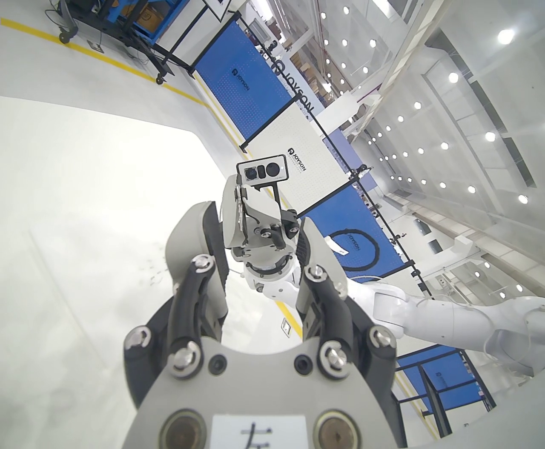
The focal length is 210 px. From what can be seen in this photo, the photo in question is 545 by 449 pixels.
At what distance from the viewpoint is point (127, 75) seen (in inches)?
70.36

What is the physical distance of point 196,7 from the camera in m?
2.322

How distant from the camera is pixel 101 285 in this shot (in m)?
0.268

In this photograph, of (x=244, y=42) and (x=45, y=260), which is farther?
(x=244, y=42)

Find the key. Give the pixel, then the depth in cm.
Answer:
(241, 210), 16.3 cm

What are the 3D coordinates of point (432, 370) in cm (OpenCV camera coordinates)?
(314.4, 272.5, 351.3)

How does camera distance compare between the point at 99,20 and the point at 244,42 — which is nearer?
the point at 99,20

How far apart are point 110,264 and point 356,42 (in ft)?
23.205

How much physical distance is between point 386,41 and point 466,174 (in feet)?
11.878

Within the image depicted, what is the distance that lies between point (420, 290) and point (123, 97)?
174.33 inches

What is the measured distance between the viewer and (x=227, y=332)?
411 millimetres

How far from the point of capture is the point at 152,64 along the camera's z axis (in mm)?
2298

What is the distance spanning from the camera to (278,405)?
0.052 m

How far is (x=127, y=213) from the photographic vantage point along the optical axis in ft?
1.155

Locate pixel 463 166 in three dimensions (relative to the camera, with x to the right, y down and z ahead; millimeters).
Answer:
(4821, -1430, 4624)

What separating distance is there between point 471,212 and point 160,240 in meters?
7.368

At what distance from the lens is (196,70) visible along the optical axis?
10.071 feet
